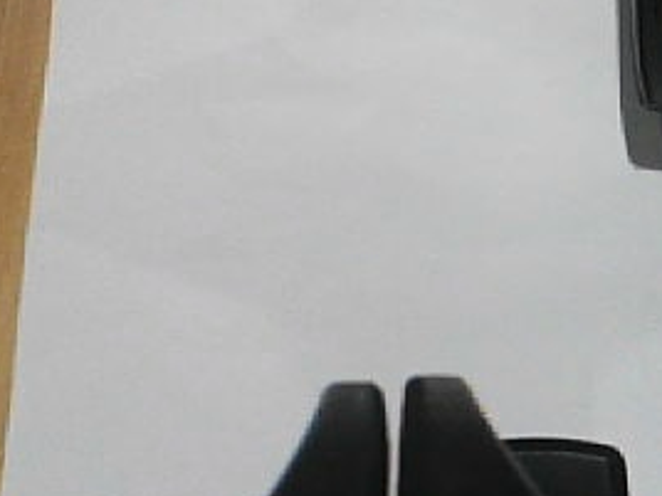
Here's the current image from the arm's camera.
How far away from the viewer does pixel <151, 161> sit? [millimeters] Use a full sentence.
Measured from the camera, pixel <151, 161> is 266mm away.
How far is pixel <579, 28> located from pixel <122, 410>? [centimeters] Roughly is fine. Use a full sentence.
From pixel <579, 28> to pixel <122, 410> it is 13cm.
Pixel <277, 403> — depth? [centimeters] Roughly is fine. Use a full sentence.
From where the picture was taken, pixel <277, 403> is about 24cm away.
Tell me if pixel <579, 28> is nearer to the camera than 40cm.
yes
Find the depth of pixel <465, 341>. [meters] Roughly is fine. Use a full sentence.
Pixel <465, 341> lies at roughly 0.24m from the camera.
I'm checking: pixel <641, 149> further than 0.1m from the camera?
yes
